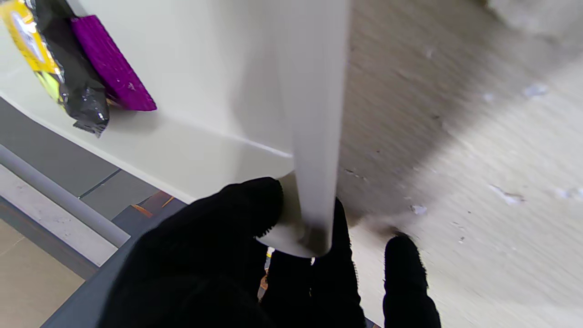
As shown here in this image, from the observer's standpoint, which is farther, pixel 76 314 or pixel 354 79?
pixel 76 314

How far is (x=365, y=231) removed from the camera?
0.143m

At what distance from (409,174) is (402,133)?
0.020m

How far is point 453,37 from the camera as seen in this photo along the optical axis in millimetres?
55

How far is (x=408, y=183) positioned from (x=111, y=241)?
0.326 meters

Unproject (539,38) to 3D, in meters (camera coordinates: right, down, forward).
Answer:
(0.052, -0.026, 0.049)

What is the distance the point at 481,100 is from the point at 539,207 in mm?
45

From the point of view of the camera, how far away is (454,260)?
0.123 metres

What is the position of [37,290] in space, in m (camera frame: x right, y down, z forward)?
(-0.249, 0.123, 0.247)

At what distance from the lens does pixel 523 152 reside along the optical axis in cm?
6.7

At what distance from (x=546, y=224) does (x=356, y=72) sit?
0.081 metres

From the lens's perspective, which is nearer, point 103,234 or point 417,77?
point 417,77

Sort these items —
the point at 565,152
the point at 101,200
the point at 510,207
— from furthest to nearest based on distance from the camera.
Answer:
the point at 101,200
the point at 510,207
the point at 565,152

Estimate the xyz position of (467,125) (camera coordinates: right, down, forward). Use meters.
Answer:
(0.052, -0.012, 0.069)

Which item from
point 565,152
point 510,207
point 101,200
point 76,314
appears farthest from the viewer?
point 101,200

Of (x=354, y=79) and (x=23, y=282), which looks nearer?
(x=354, y=79)

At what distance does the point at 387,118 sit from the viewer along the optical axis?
80 mm

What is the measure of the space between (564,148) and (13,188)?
44.6 cm

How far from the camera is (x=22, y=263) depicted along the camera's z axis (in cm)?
25.4

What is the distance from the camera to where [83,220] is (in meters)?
0.293

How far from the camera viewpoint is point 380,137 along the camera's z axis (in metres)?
0.088

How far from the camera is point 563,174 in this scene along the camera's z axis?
0.217 feet
